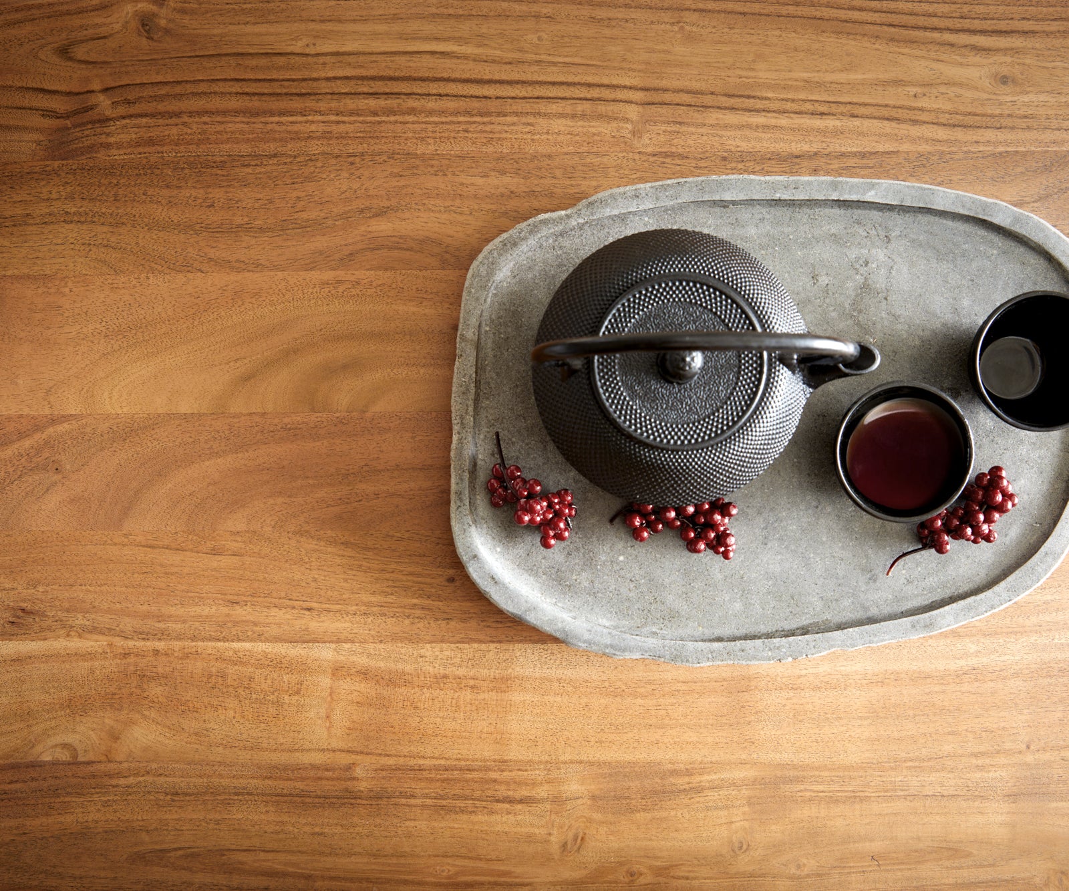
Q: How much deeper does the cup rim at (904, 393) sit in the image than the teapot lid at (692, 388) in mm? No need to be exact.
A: 78mm
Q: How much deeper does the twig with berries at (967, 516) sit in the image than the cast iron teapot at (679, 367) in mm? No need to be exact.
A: 101mm
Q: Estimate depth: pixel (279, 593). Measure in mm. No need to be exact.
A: 572mm
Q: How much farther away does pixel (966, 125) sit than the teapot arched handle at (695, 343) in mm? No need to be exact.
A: 188mm
